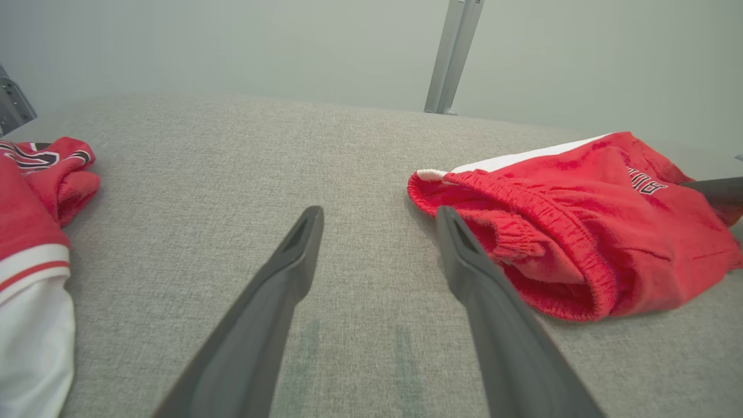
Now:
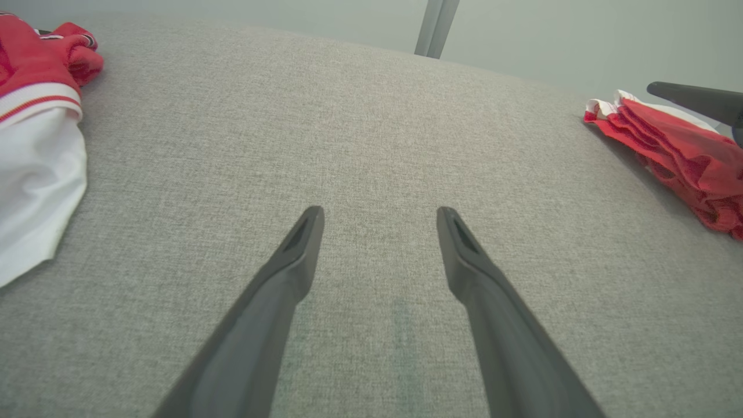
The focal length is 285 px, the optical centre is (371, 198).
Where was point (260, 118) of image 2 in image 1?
[266, 247]
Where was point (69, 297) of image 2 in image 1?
out of view
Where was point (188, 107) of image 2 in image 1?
[187, 237]
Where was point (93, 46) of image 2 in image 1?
[89, 162]
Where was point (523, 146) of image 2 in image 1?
hidden
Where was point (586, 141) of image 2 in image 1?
hidden
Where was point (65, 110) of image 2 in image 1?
[44, 278]
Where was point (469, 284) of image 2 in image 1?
on the gripper
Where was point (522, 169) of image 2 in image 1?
hidden
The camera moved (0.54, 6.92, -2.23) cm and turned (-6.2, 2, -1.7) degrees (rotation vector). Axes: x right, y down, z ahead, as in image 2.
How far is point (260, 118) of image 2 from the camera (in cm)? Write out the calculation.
In image 1: (266, 247)
Lens distortion: small
Without the rotation = (266, 247) rotated by (6.2, -2, 1.7) degrees = (255, 213)
Disparity in y = 213 - 118 = 95 px
Pixels from centre = 213 - 198 = 15 px
Depth = (focal length · move down - pixels from centre · move ahead) / disparity = (285 · 6.92 - 15 · (-2.23)) / 95 = (1972.2 - (-33.45)) / 95 = 2005.65 / 95 = 21.1 cm
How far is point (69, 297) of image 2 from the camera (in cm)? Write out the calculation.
In image 1: out of view, so can't triangulate
Estimated depth ≈ 11.5 cm
